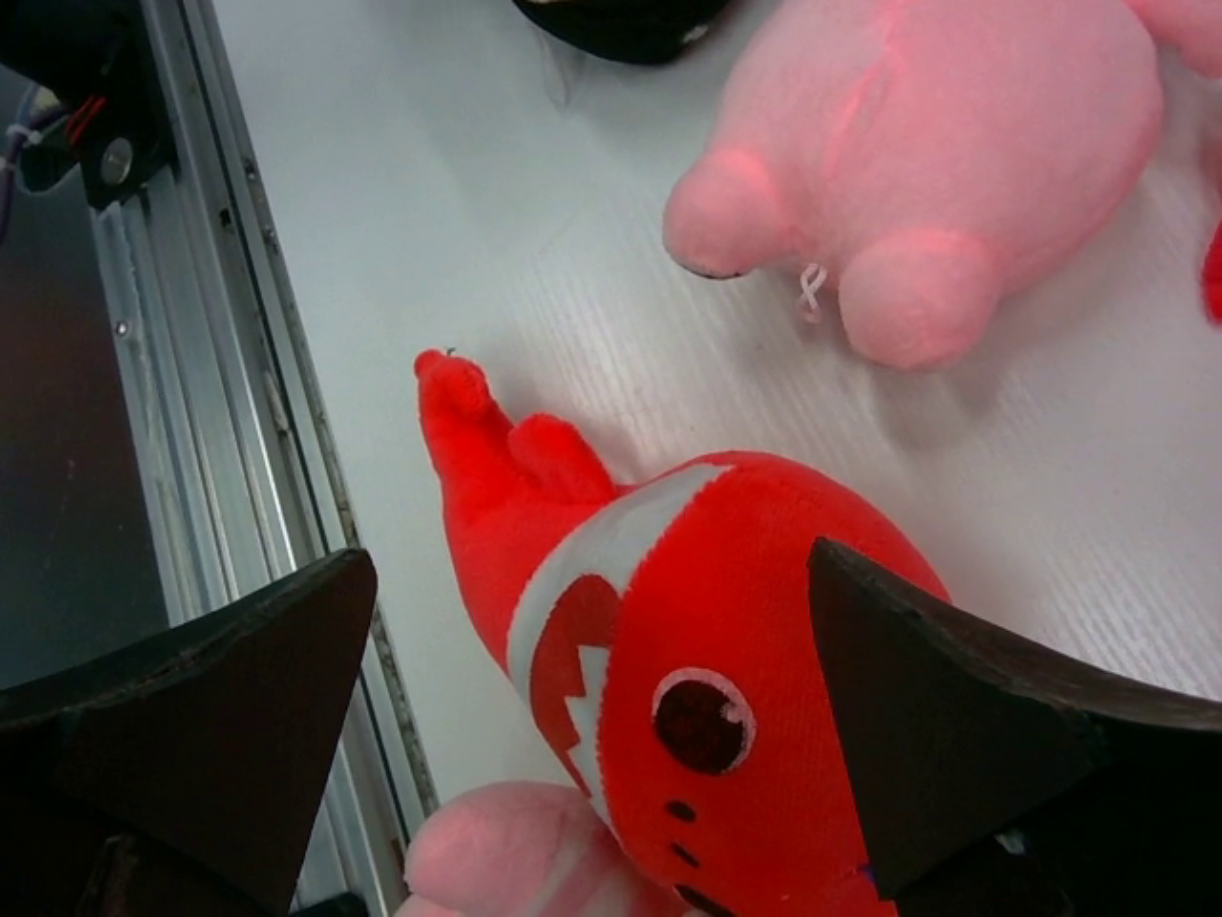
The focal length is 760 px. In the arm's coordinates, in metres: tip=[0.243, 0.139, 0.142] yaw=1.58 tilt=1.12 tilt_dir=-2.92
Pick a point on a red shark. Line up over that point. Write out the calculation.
Red shark: at (642, 612)
Going straight down, the gripper lands at: (639, 568)
Offset right in the picture ≈ 0.001 m
Offset up in the picture ≈ -0.010 m
Picture right, in the arm's axes = (cos(yaw), sin(yaw)) = (cos(1.58), sin(1.58)) = (-0.009, 1.000)
Picture up, in the arm's axes = (-sin(yaw), cos(yaw)) = (-1.000, -0.009)
Move = offset right * picture right + offset up * picture up = 0.001 * (-0.009, 1.000) + (-0.010) * (-1.000, -0.009) = (0.010, 0.001) m
Target = tip + move = (0.243, 0.139) + (0.010, 0.001) = (0.253, 0.140) m
Distance to move = sqrt(0.010^2 + 0.001^2) = 0.010 m
Lined up already (within 0.02 m)? 0.010 < 0.02, so yes
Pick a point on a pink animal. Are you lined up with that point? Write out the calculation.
Pink animal: at (927, 151)
Going straight down, the gripper lands at: (639, 568)
Offset right in the picture ≈ 0.070 m
Offset up in the picture ≈ 0.096 m
Picture right, in the arm's axes = (cos(yaw), sin(yaw)) = (cos(1.58), sin(1.58)) = (-0.009, 1.000)
Picture up, in the arm's axes = (-sin(yaw), cos(yaw)) = (-1.000, -0.009)
Move = offset right * picture right + offset up * picture up = 0.070 * (-0.009, 1.000) + 0.096 * (-1.000, -0.009) = (-0.097, 0.069) m
Target = tip + move = (0.243, 0.139) + (-0.097, 0.069) = (0.146, 0.208) m
Distance to move = sqrt((-0.097)^2 + 0.069^2) = 0.119 m
Lined up (within 0.02 m)? 0.119 >= 0.02, so no
